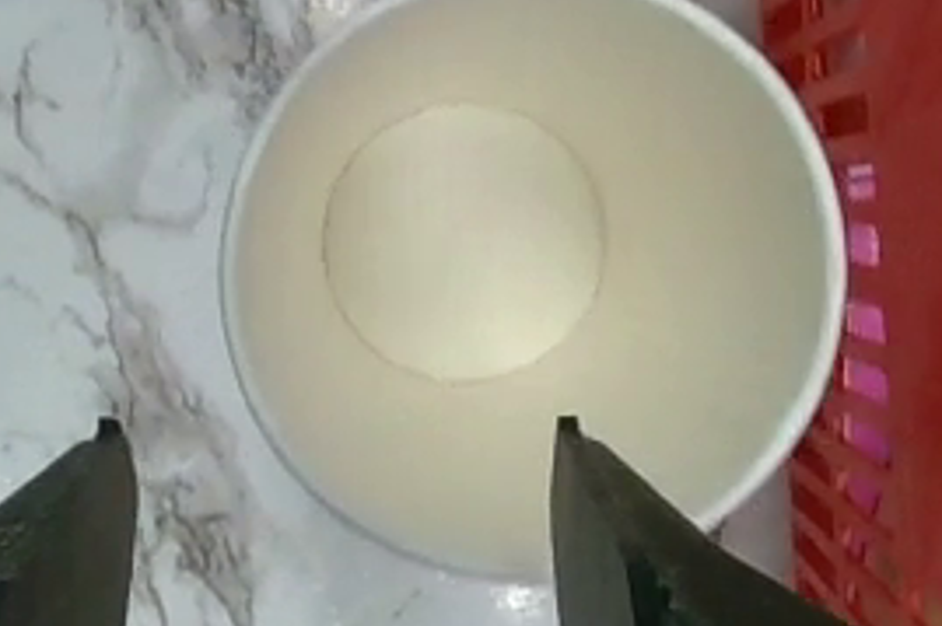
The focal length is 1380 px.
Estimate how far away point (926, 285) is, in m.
0.28
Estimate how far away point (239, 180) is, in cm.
20.0
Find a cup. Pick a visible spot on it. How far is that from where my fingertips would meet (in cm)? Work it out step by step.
Where the fingertips would meet: at (338, 479), depth ≈ 14.9 cm
Cup: at (537, 201), depth ≈ 30.2 cm
Ahead = object depth - fingertip depth = 30.2 - 14.9 = 15.3 cm
Right of the fingertips ≈ 3.7 cm
Down from the fingertips ≈ -4.1 cm
Straight-line distance = √(ahead² + right² + down²) = √(15.3² + 3.7² + (-4.1)²) = 16.3 cm
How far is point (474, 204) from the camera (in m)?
0.30
